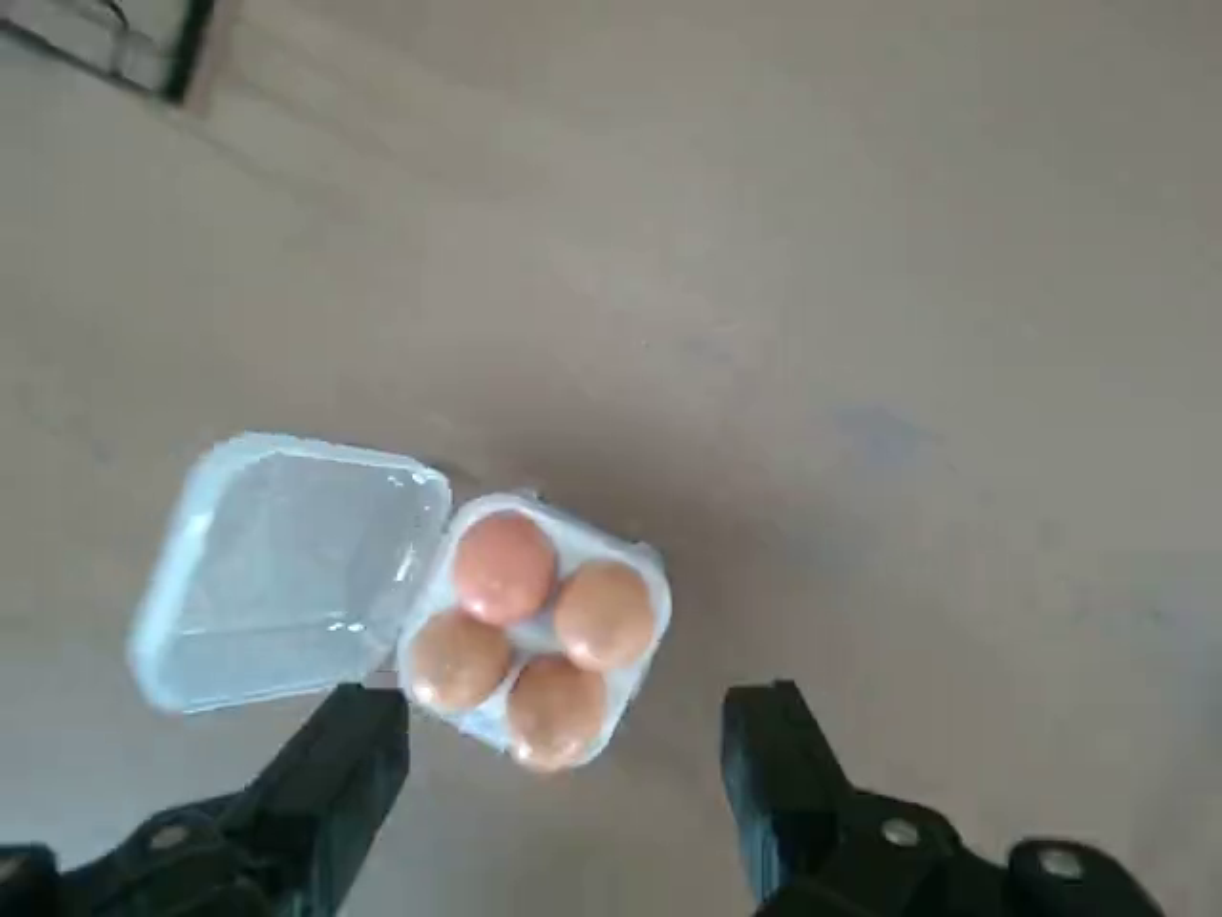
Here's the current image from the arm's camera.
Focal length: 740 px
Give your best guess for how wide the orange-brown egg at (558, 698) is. I'd estimate 1.5 in.
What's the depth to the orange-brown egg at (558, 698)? Looks like 12.0 in.
